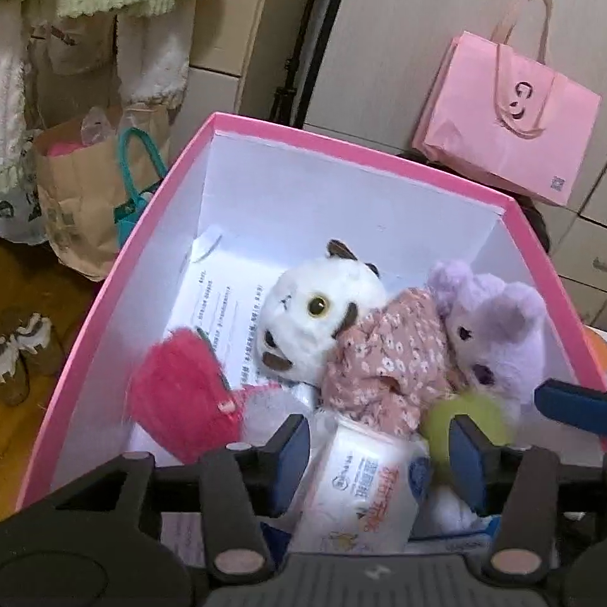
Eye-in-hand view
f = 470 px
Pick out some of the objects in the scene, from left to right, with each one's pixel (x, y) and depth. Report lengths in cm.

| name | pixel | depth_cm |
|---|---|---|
| shoe | [33, 333] | 87.0 |
| brown paper bag | [79, 191] | 77.1 |
| colorful gift bag | [127, 215] | 84.9 |
| red plush toy | [180, 393] | 19.0 |
| pink storage box | [247, 201] | 29.5 |
| white plush toy | [302, 316] | 23.1 |
| purple plush toy | [494, 327] | 21.2 |

